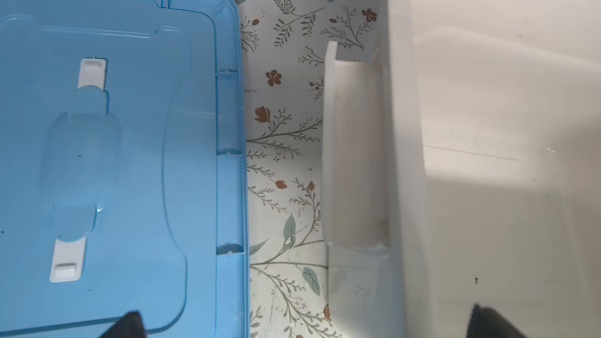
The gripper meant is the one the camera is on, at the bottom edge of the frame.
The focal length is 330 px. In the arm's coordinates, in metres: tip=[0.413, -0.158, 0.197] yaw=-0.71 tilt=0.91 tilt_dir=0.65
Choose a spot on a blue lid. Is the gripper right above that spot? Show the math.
Blue lid: pixel (39, 150)
Where the gripper would land: (246, 310)
Gap right in the picture ~ -0.161 m
Gap up in the picture ~ 0.104 m
Picture right, in the arm's axes = (cos(yaw), sin(yaw)) = (cos(-0.71), sin(-0.71)) = (0.758, -0.652)
Picture up, in the arm's axes = (-sin(yaw), cos(yaw)) = (0.652, 0.758)
Move = gap right * picture right + gap up * picture up = -0.161 * (0.758, -0.652) + 0.104 * (0.652, 0.758) = (-0.054, 0.184) m
New position = tip + move = (0.413, -0.158) + (-0.054, 0.184) = (0.359, 0.026) m
Distance to move = sqrt((-0.054)**2 + 0.184**2) = 0.192 m
Lined up (within 0.02 m)? 0.192 >= 0.02, so no
